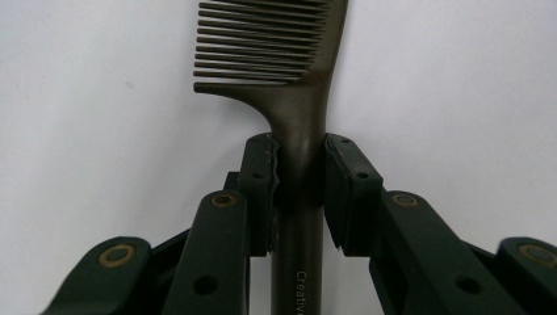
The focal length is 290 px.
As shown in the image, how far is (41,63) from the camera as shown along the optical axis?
0.357ft

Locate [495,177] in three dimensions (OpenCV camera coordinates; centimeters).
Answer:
(8.2, 0.8, 10.7)

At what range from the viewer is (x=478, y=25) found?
0.333 ft

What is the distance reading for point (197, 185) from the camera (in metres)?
0.111

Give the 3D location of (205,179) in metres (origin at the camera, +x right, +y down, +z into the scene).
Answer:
(-0.028, 0.008, 0.111)

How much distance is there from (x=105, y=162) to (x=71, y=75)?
0.036m

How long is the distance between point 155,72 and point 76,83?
0.032 m

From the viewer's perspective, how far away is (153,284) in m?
0.062

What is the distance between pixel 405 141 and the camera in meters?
0.107

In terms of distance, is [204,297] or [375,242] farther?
[375,242]

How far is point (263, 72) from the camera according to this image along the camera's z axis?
90 mm

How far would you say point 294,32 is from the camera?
87 mm

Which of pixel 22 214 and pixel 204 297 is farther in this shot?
pixel 22 214

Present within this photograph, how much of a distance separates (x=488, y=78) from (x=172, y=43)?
0.384 ft

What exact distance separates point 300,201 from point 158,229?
0.061m

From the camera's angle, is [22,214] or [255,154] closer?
[255,154]

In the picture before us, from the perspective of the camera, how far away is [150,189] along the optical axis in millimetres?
112

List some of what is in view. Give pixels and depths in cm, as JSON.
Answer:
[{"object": "teeth", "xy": [263, 40], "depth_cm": 8.8}]
